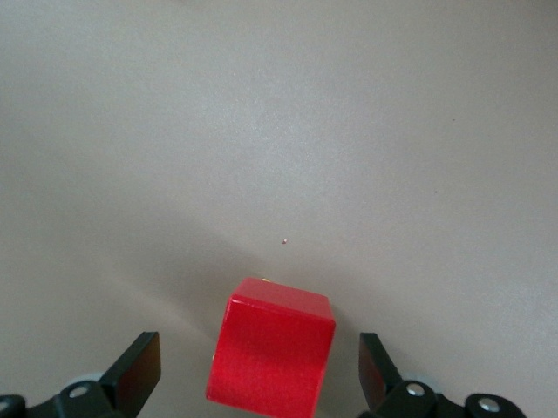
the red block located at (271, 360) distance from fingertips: 0.01 meters
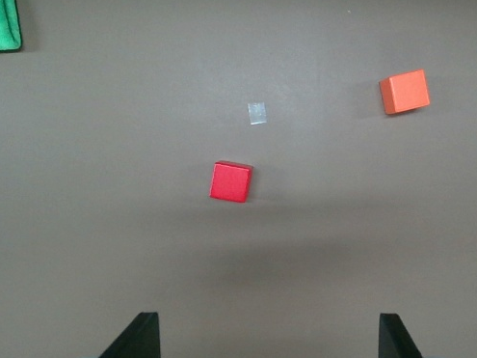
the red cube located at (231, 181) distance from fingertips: 0.36 meters
